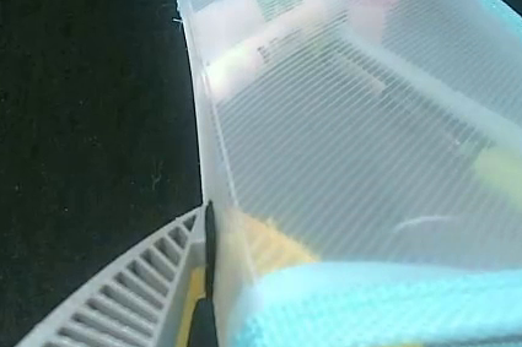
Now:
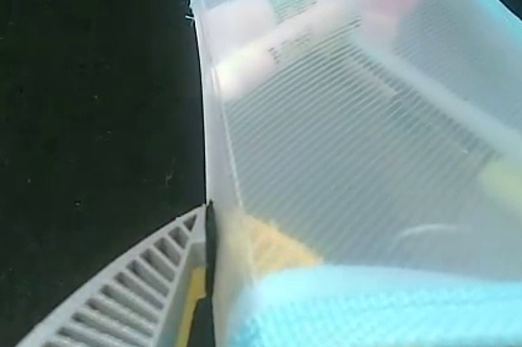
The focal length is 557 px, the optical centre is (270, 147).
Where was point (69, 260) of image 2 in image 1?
[59, 265]
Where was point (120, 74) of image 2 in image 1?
[106, 77]
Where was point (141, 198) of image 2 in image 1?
[130, 200]
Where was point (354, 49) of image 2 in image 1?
[339, 45]
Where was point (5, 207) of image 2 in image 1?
out of view
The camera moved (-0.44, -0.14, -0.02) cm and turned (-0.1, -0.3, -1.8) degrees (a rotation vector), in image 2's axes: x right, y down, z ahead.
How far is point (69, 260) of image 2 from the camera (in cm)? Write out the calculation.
Match in image 1: (59, 265)
Lens distortion: small
Without the rotation = (59, 265) rotated by (0.1, 0.3, 1.8) degrees = (59, 257)
Parallax in x = 59 - 69 = -10 px
Pixels from centre = 59 - 270 = -211 px
Depth = (focal length · move right - pixels from centre · move ahead) / parallax = (557 · (-0.44) - (-211) · (-0.02)) / (-10) = (-245.08 - 4.22) / (-10) = -249.3 / (-10) = 24.9 cm
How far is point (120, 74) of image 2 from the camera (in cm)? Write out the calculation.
Match in image 1: (106, 77)
Lens distortion: small
Without the rotation = (106, 77) rotated by (0.1, 0.3, 1.8) degrees = (111, 71)
Parallax in x = 111 - 120 = -9 px, too small to triangulate
Depth by eye ≈ 25.7 cm
